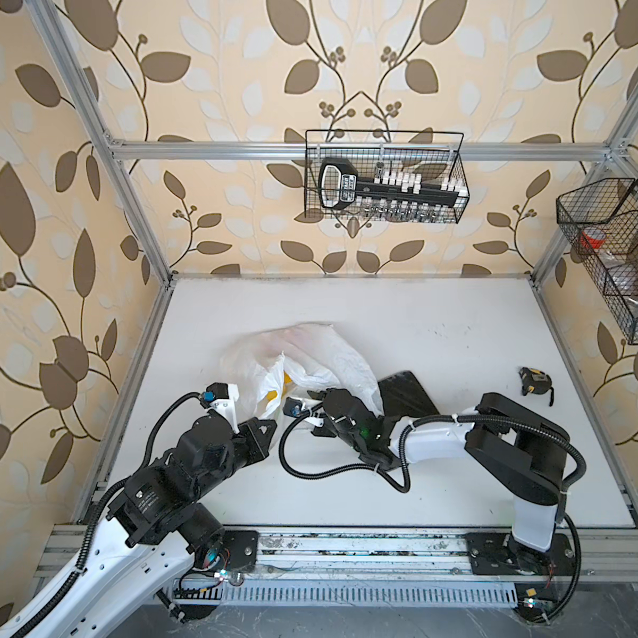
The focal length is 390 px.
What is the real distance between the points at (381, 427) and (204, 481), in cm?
31.5
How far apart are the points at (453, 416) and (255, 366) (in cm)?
38.4
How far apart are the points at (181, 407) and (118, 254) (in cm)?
55.6
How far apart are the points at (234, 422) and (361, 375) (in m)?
0.283
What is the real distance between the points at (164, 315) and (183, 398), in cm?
52.5
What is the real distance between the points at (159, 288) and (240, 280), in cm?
27.5
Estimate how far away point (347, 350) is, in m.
0.879
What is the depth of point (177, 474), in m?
0.536
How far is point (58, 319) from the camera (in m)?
0.802
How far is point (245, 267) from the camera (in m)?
1.251
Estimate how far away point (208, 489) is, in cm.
56.0
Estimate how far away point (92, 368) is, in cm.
91.3
